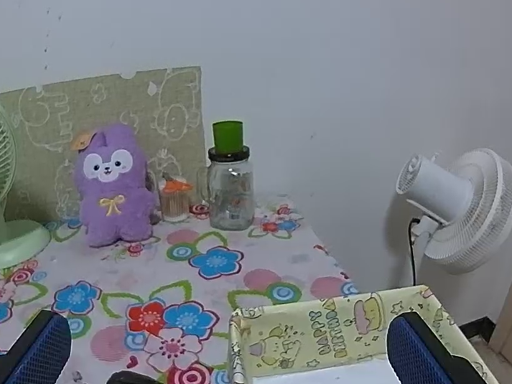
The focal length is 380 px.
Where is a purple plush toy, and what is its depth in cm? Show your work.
Location: (111, 168)
Endpoints: (78, 189), (146, 179)
Span in the image = √((146 − 78)² + (189 − 179)²) = 69 px
Real span ≈ 12.7 cm
Distance from the camera = focal length × real span / span in the image = 380 × 12.7 / 69 = 69.9 cm
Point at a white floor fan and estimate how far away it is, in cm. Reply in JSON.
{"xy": [467, 201], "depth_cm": 69.7}
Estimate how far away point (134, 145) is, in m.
0.697
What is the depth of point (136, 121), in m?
0.730
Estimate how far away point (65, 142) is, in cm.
71.8
